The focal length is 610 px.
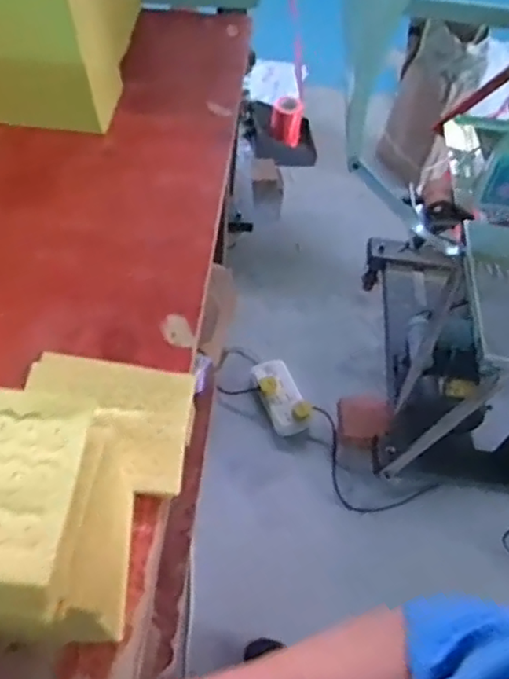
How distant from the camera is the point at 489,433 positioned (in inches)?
63.05

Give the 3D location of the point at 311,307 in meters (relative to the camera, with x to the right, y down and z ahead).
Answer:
(0.167, -0.098, 1.813)

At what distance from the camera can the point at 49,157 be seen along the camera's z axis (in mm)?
780

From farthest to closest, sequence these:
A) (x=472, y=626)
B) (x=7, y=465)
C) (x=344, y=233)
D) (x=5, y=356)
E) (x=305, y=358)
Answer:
(x=344, y=233), (x=305, y=358), (x=5, y=356), (x=7, y=465), (x=472, y=626)

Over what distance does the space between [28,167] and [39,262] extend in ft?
0.542

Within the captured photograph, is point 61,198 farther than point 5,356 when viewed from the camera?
Yes

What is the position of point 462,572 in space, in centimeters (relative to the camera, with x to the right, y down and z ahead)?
(47.8, 53.5, 148.7)

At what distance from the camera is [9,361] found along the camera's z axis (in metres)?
0.612

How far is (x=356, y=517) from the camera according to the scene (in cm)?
148.7

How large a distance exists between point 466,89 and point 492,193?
71.4 cm

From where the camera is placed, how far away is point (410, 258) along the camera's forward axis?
1614 mm

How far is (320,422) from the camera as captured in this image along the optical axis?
1573mm

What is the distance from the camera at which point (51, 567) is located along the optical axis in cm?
34.5

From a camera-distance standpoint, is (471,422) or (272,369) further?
(272,369)

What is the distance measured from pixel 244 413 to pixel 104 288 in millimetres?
922

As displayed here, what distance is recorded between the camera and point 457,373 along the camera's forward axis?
4.251 ft

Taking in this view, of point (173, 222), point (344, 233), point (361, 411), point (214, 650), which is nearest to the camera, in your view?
point (173, 222)

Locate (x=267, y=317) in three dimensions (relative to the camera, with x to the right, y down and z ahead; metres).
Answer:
(0.036, -0.070, 1.823)

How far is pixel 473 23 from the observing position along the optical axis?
5.224 ft

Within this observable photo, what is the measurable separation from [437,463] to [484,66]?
109.5cm

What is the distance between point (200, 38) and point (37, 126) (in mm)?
332

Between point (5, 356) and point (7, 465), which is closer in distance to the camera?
point (7, 465)

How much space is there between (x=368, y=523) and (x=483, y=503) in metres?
0.264
